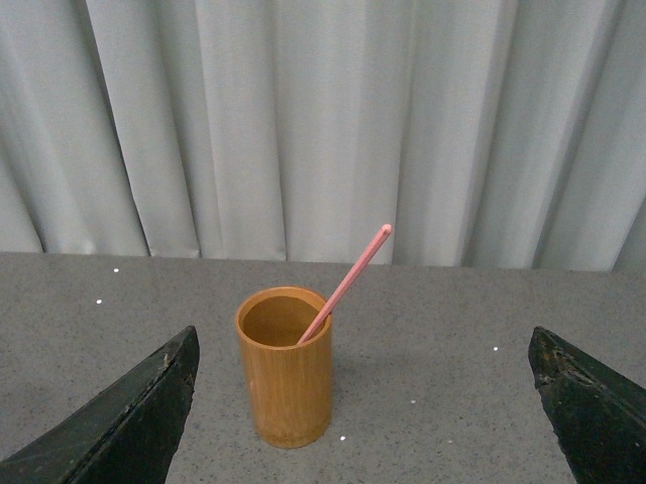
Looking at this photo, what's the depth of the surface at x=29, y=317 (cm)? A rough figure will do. It's roughly 53 centimetres from the lens.
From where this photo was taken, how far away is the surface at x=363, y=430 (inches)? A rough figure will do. I'd estimate 15 inches.
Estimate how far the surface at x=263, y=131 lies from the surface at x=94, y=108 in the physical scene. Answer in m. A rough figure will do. Just about 0.23 metres.
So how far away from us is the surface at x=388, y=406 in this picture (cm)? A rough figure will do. Roughly 41 centimetres from the viewpoint.
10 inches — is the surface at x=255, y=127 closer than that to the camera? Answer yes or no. No.
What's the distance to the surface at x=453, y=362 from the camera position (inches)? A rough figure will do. Depth: 18 inches.
